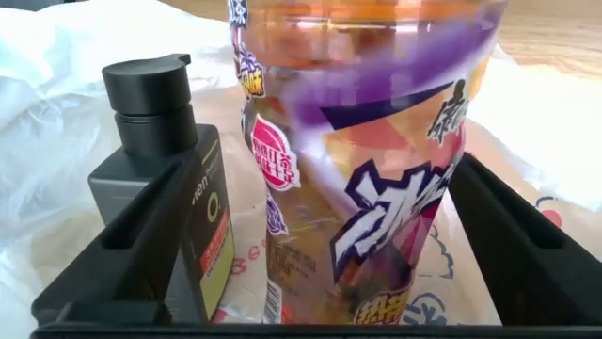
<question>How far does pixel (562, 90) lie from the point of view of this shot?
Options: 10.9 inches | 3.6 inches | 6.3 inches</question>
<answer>10.9 inches</answer>
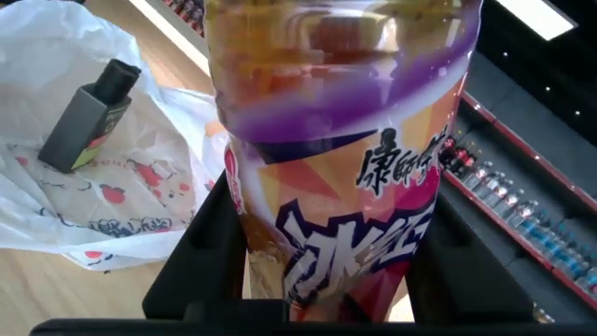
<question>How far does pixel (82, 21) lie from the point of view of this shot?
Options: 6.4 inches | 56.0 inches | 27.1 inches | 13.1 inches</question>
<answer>13.1 inches</answer>
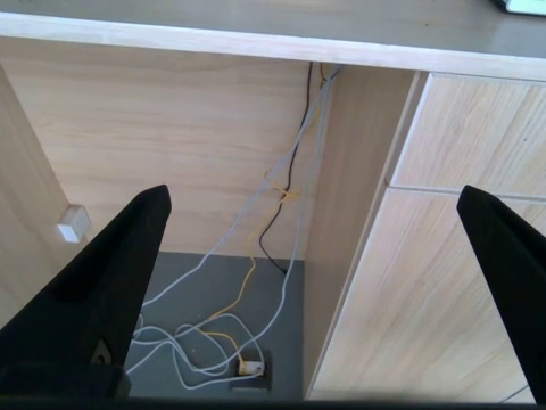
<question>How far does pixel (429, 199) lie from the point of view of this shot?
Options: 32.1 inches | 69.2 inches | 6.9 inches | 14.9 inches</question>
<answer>14.9 inches</answer>
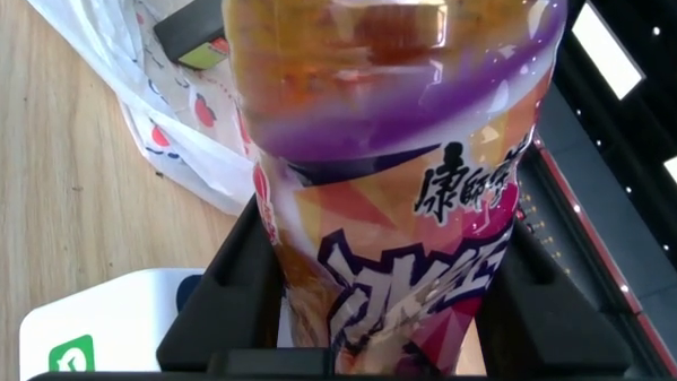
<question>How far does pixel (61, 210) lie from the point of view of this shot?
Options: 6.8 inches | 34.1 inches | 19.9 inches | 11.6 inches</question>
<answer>6.8 inches</answer>
